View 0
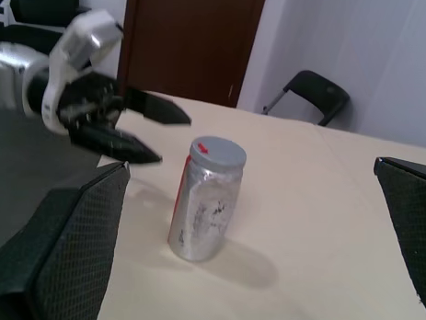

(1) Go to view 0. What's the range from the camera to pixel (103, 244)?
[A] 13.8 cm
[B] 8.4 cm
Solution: B
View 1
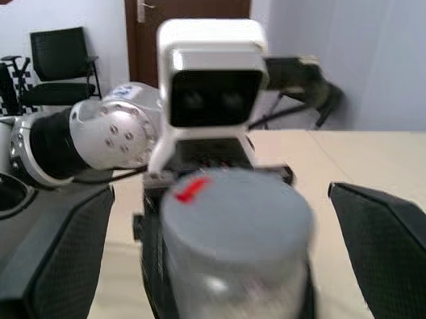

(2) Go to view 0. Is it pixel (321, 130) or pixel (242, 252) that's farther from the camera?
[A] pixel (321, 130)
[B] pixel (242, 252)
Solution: A
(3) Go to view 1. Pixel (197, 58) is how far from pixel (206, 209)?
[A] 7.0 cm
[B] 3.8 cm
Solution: A
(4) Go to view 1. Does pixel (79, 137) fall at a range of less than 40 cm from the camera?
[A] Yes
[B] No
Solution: A
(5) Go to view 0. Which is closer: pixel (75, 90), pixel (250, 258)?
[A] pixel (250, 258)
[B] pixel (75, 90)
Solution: B
